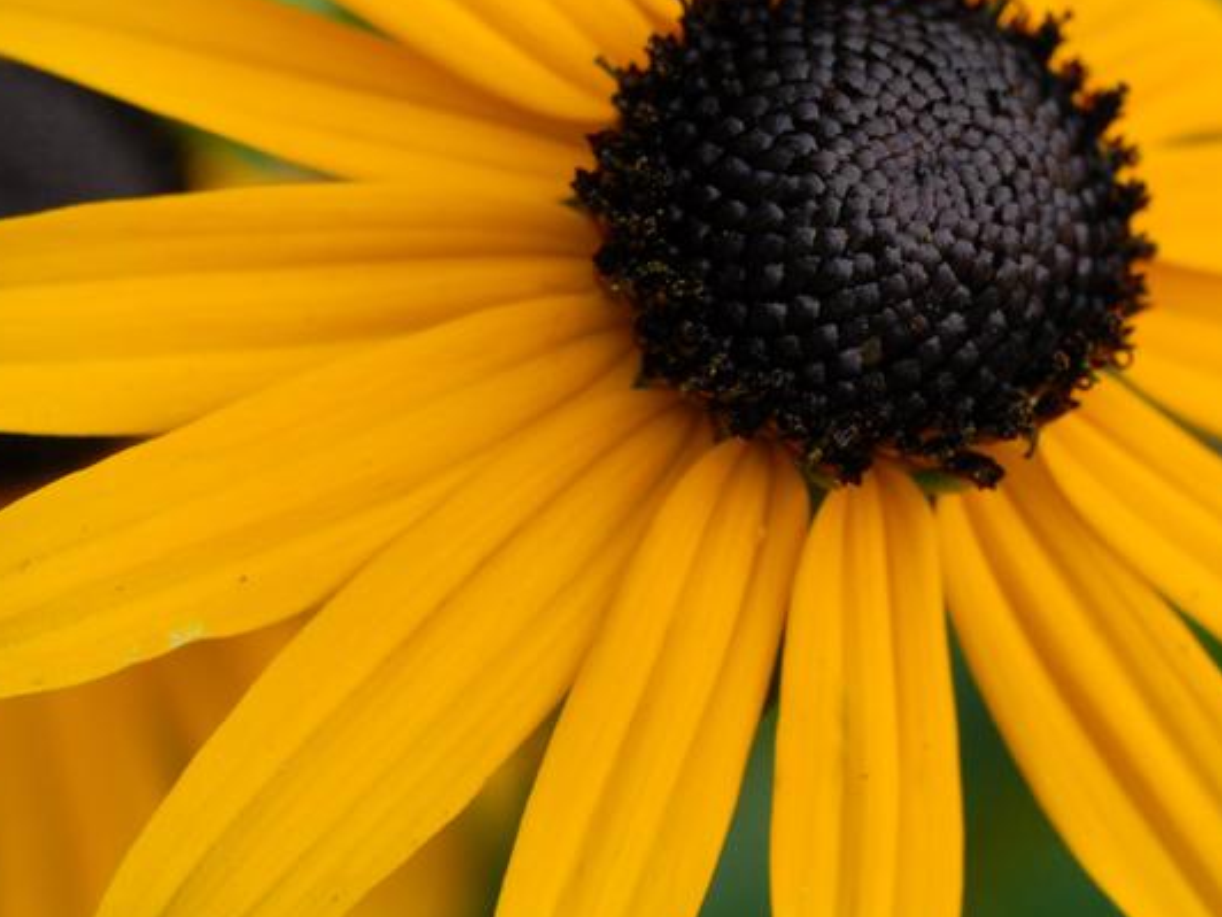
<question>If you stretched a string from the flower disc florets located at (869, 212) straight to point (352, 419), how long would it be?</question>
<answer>1.7 cm</answer>
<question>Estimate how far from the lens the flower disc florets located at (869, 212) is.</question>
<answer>12.9 cm</answer>
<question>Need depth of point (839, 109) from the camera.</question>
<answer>13.1 cm</answer>
